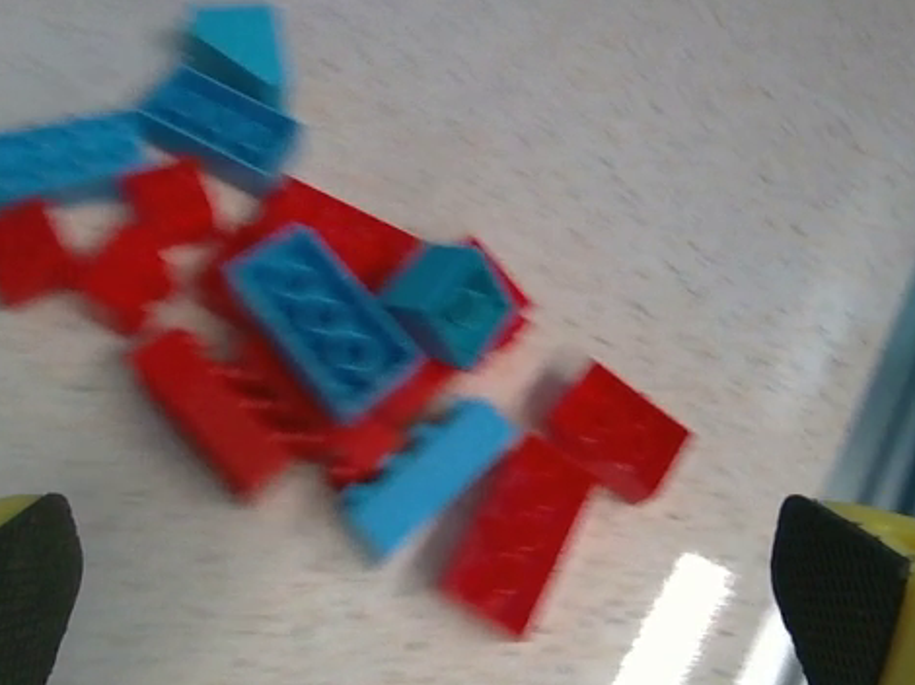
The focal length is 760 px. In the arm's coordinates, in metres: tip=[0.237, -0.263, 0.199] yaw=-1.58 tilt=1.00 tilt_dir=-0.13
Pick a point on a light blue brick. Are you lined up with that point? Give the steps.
Light blue brick: at (74, 158)
Spot straight below the gripper: (321, 632)
Gap right in the picture ≈ -0.113 m
Gap up in the picture ≈ 0.166 m
Picture right, in the arm's axes = (cos(yaw), sin(yaw)) = (cos(-1.58), sin(-1.58)) = (-0.009, -1.000)
Picture up, in the arm's axes = (-sin(yaw), cos(yaw)) = (1.000, -0.009)
Move = gap right * picture right + gap up * picture up = -0.113 * (-0.009, -1.000) + 0.166 * (1.000, -0.009) = (0.167, 0.112) m
Target = tip + move = (0.237, -0.263) + (0.167, 0.112) = (0.404, -0.151) m
Distance to move = sqrt(0.167^2 + 0.112^2) = 0.201 m
Lined up (within 0.02 m)? 0.201 >= 0.02, so no
